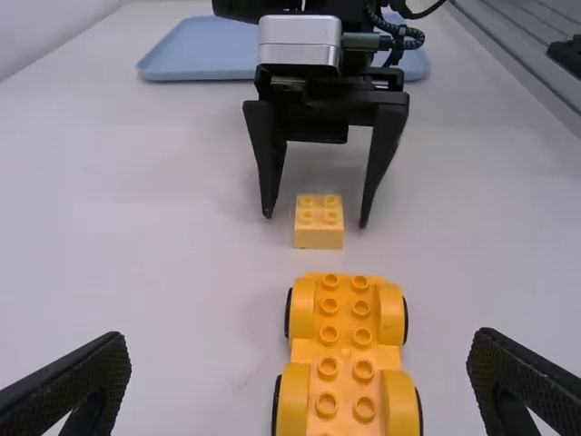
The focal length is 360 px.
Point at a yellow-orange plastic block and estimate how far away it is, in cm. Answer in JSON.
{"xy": [320, 229], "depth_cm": 23.1}
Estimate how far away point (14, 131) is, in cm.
36.7
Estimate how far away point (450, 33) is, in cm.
58.1
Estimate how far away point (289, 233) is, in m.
0.252
